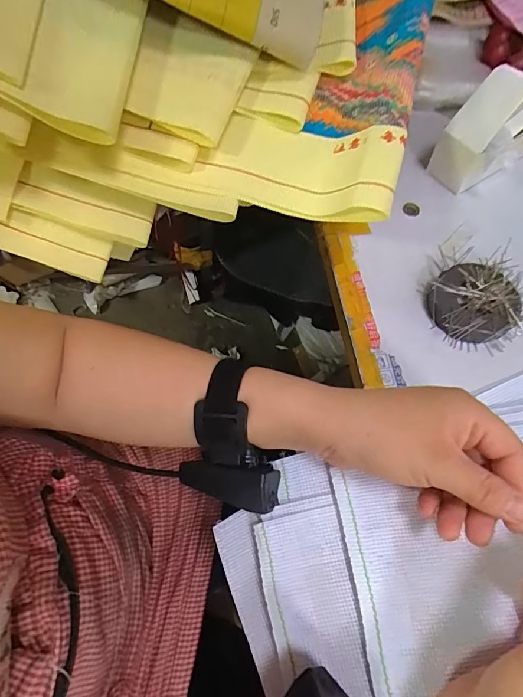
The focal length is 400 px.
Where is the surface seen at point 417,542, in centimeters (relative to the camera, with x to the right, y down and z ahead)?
(10.0, 12.5, 26.3)

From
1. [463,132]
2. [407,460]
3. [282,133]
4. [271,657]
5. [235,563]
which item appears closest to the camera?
[407,460]

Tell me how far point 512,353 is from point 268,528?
236 mm

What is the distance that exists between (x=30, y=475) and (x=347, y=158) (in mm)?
333

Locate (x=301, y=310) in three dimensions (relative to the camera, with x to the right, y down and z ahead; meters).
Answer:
(0.104, -0.098, 1.089)

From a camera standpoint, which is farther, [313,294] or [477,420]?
[313,294]

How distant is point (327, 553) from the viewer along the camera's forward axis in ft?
0.877

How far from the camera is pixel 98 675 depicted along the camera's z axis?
0.274 m

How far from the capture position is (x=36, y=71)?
261 millimetres

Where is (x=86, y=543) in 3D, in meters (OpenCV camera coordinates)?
(-0.131, 0.146, 0.285)

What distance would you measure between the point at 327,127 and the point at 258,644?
0.381m

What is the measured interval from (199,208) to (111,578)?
0.294 meters

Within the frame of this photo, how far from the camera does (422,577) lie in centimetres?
25.4

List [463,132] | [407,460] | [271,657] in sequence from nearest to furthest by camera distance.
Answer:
[407,460] < [271,657] < [463,132]

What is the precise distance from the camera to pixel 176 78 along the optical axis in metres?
0.295

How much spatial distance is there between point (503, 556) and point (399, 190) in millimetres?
321

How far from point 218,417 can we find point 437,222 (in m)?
0.283

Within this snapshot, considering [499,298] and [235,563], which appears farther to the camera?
[499,298]

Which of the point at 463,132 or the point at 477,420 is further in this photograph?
the point at 463,132

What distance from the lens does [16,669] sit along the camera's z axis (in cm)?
22.2

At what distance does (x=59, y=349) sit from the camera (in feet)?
0.876

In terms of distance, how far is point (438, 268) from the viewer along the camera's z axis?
369 mm

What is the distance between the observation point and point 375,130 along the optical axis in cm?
30.3
